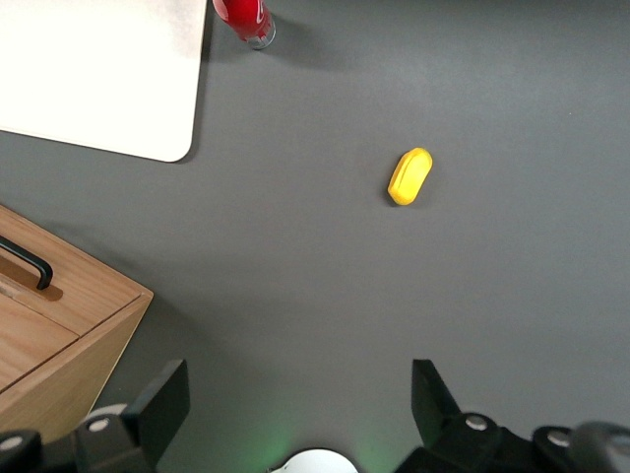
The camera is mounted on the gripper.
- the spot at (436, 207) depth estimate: 56.5cm
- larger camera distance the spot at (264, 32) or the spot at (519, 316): The spot at (519, 316)
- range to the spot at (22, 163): 56.1cm
